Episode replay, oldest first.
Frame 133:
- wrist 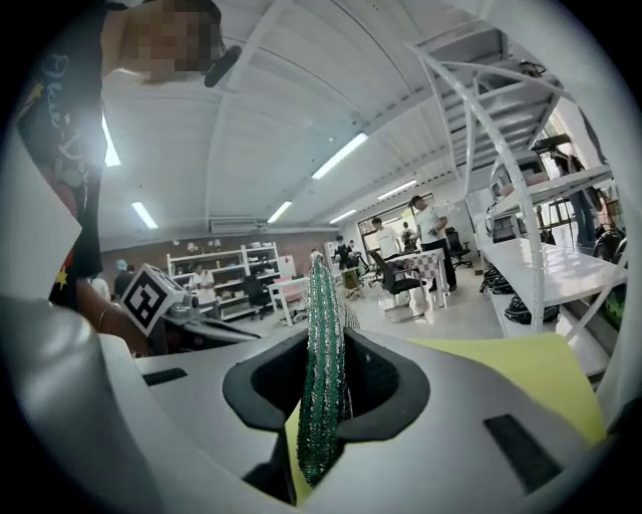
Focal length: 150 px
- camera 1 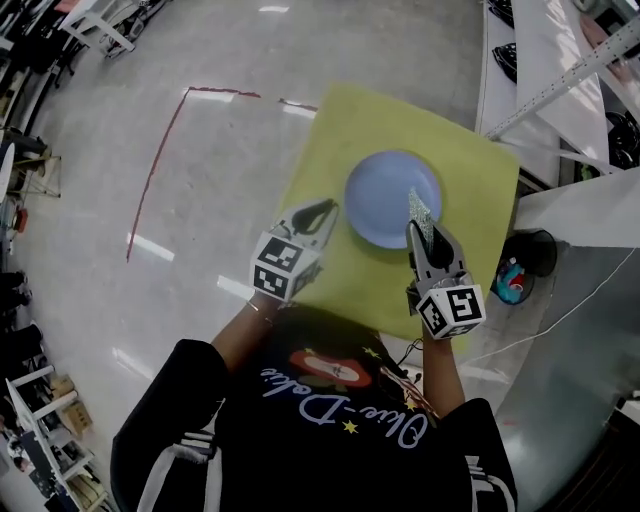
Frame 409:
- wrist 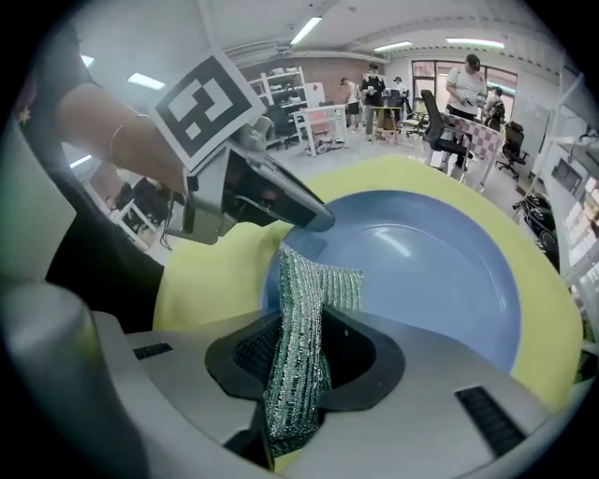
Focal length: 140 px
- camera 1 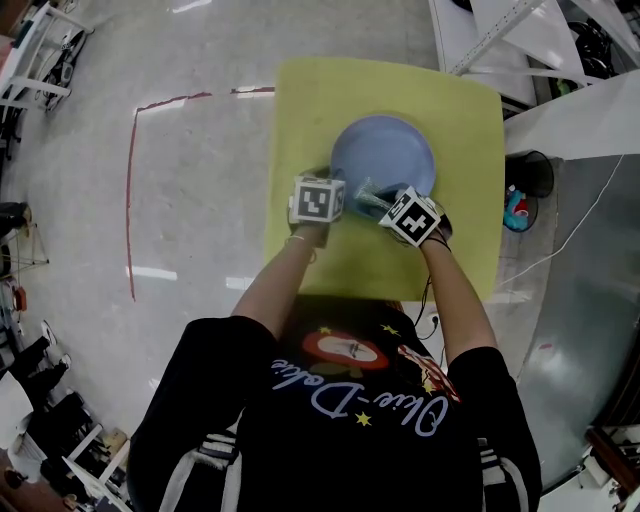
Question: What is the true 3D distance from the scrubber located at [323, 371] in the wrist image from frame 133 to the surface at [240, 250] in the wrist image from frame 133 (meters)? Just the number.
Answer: 4.67

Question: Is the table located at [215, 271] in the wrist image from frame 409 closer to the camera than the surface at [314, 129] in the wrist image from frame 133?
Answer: yes

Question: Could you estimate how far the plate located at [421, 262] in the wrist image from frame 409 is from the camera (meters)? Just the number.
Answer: 0.13

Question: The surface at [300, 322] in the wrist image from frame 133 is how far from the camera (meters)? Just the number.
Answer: 2.68

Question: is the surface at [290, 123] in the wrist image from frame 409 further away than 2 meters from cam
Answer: yes

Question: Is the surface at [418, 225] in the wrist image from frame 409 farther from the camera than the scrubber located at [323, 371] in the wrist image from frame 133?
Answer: yes

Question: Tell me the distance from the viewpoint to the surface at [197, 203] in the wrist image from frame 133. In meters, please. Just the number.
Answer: 2.60

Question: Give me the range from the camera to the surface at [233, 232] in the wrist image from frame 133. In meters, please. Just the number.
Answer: 3.96

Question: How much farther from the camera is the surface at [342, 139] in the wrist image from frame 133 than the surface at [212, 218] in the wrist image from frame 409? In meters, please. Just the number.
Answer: 2.08

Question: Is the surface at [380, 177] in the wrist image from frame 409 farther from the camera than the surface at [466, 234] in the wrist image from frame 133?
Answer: no

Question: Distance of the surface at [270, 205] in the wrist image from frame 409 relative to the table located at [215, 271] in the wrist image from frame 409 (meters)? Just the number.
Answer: 0.15

